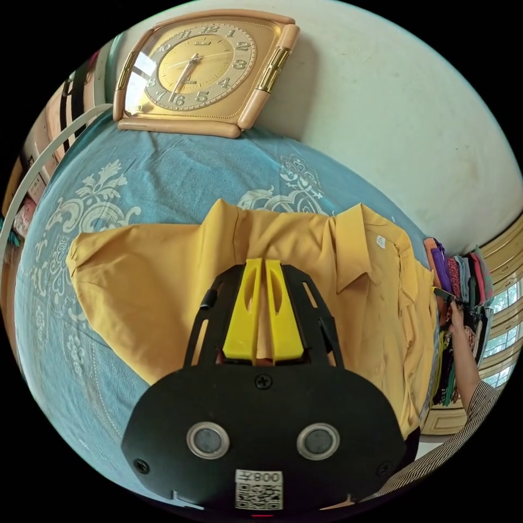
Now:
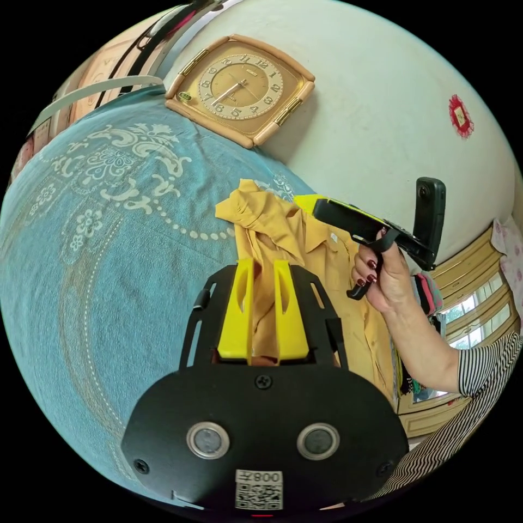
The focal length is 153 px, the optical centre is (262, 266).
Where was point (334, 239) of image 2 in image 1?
[381, 244]
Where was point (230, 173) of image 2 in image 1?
[201, 202]
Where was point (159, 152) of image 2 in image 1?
[103, 219]
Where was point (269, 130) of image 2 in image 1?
[256, 102]
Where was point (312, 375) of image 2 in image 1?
on the gripper
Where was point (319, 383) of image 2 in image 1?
on the gripper
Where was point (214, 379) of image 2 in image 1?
on the gripper
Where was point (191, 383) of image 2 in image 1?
on the gripper
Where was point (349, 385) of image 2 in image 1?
on the gripper
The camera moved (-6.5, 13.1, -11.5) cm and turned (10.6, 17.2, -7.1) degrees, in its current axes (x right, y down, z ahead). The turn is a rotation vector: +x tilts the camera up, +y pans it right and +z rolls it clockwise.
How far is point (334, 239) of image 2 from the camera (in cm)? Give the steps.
Same point in image 1: (381, 244)
Lens distortion: too large to triangulate
Depth by eye ≈ 48.3 cm
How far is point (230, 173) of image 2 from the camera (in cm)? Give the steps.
Same point in image 1: (201, 202)
Lens distortion: too large to triangulate
Depth by eye ≈ 29.5 cm
